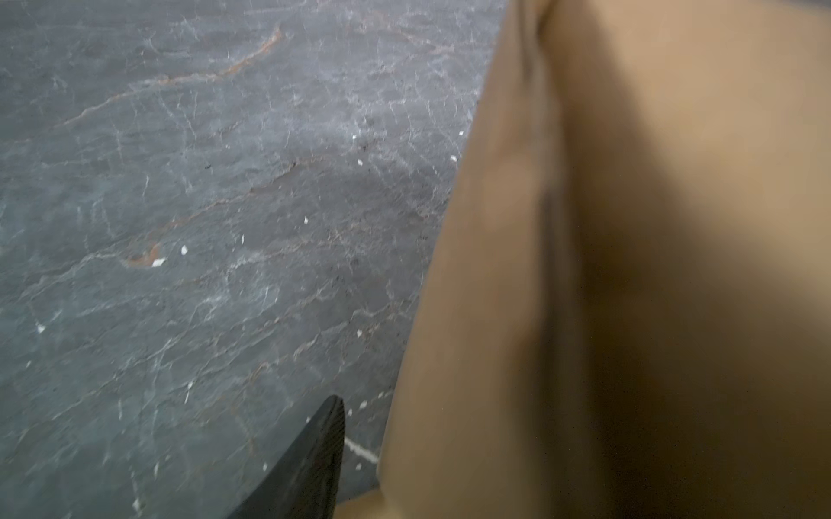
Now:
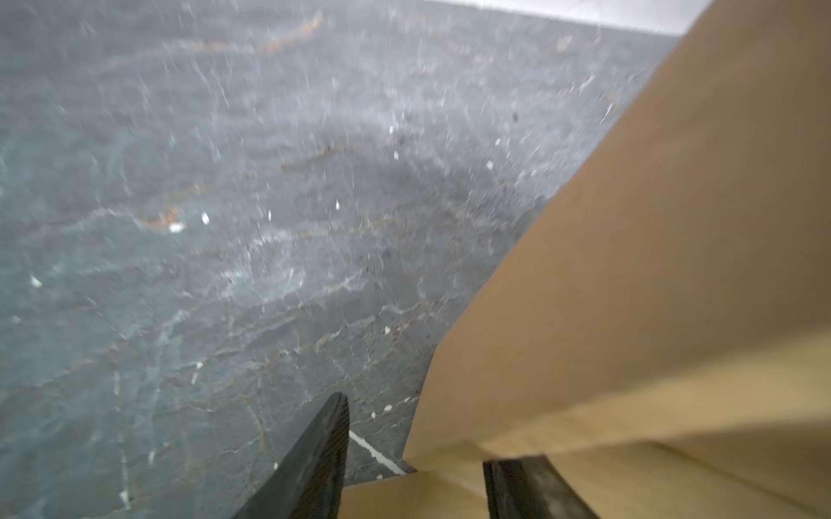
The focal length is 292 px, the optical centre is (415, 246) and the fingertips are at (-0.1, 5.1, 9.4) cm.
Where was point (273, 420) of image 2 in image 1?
[259, 426]
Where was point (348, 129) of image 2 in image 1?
[312, 142]
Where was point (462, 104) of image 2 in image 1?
[424, 100]
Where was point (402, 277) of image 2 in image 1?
[371, 282]
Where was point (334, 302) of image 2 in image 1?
[308, 313]
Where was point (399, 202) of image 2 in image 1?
[365, 208]
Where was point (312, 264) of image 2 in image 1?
[285, 280]
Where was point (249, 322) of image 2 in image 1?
[231, 341]
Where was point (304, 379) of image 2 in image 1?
[284, 387]
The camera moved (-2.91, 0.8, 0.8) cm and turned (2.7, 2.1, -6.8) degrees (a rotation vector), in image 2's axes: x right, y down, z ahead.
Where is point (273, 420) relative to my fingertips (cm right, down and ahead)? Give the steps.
Match in image 1: (259, 426)
Lens distortion: small
Without the rotation = (259, 426) rotated by (-2.7, -2.1, 6.8) degrees = (218, 428)
Parallax in x = 218 - 273 = -55 px
Pixels from centre = 218 - 415 = -197 px
Depth = (focal length * move right - pixels from centre * move ahead) / parallax = (292 * (-2.91) - (-197) * 0.8) / (-55) = (-849.72 - (-157.6)) / (-55) = -692.12 / (-55) = 12.6 cm
Right of the camera: about -6.1 cm
Down from the camera: about 7.1 cm
From the fingertips = (right, down, depth) - fingertips = (-6.1, 7.1, 12.6) - (-0.1, 5.1, 9.4) = (-6.0, 2.0, 3.2) cm
Would closing now pinch that exact spot? no
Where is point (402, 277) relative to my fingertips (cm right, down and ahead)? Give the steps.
Match in image 1: (371, 282)
Lens distortion: small
Without the rotation = (371, 282) rotated by (-2.7, -2.1, 6.8) degrees = (355, 290)
Parallax in x = 355 - 402 = -47 px
Pixels from centre = 355 - 415 = -60 px
Depth = (focal length * move right - pixels from centre * move ahead) / parallax = (292 * (-2.91) - (-60) * 0.8) / (-47) = (-849.72 - (-48)) / (-47) = -801.72 / (-47) = 17.1 cm
Right of the camera = (x - centre x) * depth / focal length = (402 - 415) * 17.1 / 292 = -0.8 cm
Down from the camera = (y - centre y) * depth / focal length = (277 - 246) * 17.1 / 292 = 1.8 cm
From the fingertips = (right, down, depth) - fingertips = (-0.8, 1.8, 17.1) - (-0.1, 5.1, 9.4) = (-0.7, -3.3, 7.7) cm
Would closing now pinch that exact spot? no
